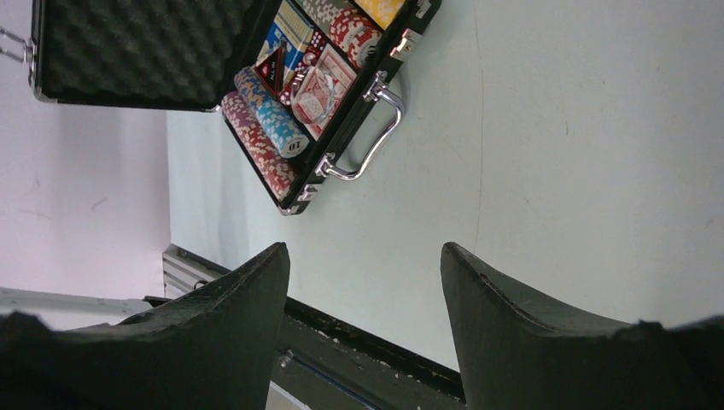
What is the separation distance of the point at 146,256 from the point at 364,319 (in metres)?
0.595

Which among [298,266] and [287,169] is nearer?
[287,169]

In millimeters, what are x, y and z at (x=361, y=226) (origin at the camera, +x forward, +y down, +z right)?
(422, 24, -4)

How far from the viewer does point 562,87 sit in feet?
0.906

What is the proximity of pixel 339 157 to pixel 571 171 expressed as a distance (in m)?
0.238

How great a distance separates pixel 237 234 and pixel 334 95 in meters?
0.315

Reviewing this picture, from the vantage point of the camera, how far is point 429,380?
1.241 feet

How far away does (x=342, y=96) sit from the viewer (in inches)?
15.34

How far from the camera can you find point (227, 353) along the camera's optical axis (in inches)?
3.34

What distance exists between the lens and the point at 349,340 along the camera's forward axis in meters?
0.450

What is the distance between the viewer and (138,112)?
74.1cm

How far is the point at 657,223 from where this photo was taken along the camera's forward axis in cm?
24.6

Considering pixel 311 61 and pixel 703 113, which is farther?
pixel 311 61

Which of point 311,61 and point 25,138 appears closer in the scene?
point 311,61

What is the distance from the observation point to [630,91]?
24.9 cm

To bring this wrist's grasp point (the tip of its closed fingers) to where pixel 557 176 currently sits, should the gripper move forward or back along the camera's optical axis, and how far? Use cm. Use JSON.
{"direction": "forward", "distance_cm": 13.4}

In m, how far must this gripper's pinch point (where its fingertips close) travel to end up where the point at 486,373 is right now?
0.069

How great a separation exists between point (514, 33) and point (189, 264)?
2.255 ft

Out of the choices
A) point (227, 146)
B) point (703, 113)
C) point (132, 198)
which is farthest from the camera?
point (132, 198)

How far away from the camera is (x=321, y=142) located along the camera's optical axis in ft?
1.291

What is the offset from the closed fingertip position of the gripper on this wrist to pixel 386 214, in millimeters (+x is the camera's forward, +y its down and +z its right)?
(248, -8, 23)

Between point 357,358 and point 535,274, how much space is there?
24.3 cm

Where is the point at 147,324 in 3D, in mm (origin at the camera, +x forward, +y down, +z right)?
(73, 24, -43)

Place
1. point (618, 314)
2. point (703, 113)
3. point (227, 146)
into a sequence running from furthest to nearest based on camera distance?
point (227, 146) > point (618, 314) > point (703, 113)

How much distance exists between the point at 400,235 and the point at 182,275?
1.851 feet

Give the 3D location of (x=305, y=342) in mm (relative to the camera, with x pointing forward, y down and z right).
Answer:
(504, 187, -82)

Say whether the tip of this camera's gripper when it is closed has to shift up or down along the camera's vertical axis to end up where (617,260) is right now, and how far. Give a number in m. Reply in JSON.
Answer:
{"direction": "down", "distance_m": 0.022}
